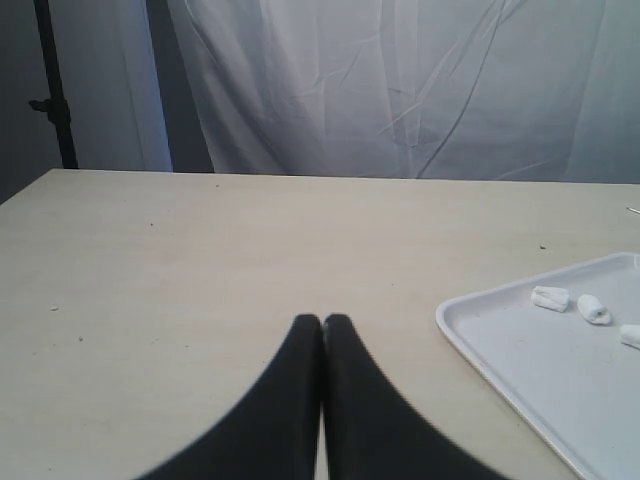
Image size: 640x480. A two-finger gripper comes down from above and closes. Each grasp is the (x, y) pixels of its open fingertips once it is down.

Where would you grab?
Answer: [[586, 289], [594, 339]]

